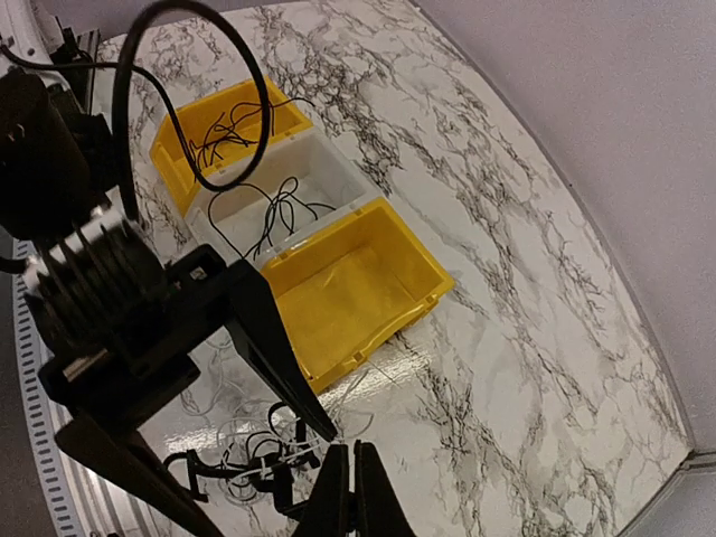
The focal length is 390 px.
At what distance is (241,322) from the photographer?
0.153 metres

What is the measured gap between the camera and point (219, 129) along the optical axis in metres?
0.472

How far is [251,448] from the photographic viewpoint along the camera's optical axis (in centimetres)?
34.5

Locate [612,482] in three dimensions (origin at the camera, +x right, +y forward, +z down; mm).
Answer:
(348, 370, 286)

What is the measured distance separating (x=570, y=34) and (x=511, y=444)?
0.606 m

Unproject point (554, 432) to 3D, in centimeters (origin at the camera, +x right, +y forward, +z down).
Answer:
(24.9, 39.3, 20.2)

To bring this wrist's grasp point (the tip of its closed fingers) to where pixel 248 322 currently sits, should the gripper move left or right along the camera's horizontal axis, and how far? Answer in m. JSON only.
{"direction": "left", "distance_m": 0.042}

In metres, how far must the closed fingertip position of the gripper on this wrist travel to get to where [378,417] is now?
0.304

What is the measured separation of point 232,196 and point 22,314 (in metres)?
0.310

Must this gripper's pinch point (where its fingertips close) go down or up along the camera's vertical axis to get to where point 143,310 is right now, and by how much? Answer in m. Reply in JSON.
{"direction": "up", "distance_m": 0.035}

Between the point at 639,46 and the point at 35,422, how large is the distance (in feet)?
2.956

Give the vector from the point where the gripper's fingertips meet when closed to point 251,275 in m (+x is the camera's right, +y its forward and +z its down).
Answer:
(-0.042, 0.065, -0.048)

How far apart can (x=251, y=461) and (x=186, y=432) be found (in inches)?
2.82

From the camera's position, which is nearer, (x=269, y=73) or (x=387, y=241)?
(x=387, y=241)

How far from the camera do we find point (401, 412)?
1.255 ft

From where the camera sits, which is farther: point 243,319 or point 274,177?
point 274,177

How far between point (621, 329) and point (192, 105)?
2.182ft

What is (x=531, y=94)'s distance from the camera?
0.596 m

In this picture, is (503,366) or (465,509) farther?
(503,366)

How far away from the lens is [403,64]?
2.090ft

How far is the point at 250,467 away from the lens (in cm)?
33.6

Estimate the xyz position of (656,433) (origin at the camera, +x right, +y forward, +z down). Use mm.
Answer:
(453, 405, 247)

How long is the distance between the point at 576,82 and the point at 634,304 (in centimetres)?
36.8

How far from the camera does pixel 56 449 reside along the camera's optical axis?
11.91 inches

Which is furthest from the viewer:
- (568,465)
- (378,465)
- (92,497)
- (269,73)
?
(269,73)

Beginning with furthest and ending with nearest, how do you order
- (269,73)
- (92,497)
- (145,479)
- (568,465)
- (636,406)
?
(269,73) > (636,406) > (568,465) > (92,497) > (145,479)

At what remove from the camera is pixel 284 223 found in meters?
0.450
